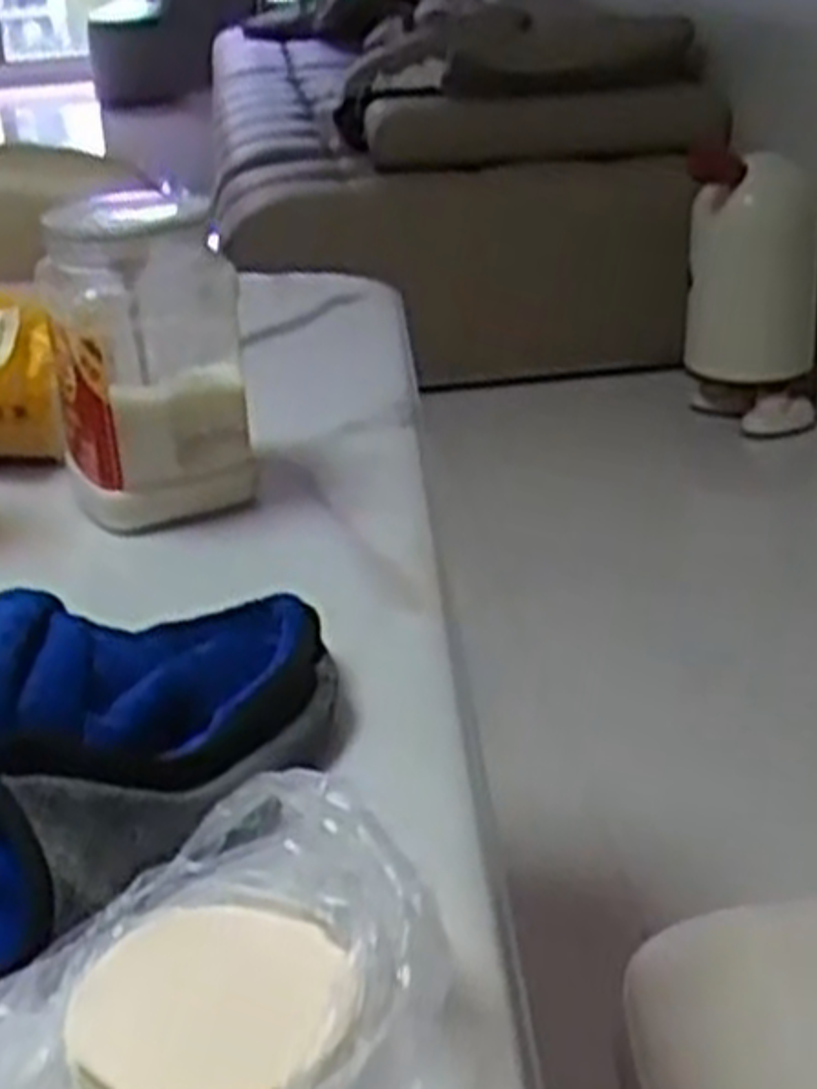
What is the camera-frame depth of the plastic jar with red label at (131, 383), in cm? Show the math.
Edges: (119, 193), (178, 521)
Physical span parallel to the image plane ≈ 17.0 cm
Apparent span = √((178 - 119)² + (521 - 193)²) = 333 px
Focal length ≈ 1460 px
Distance from the camera = focal length · physical span / apparent span = 1460 · 17.0 / 333 = 74.5 cm
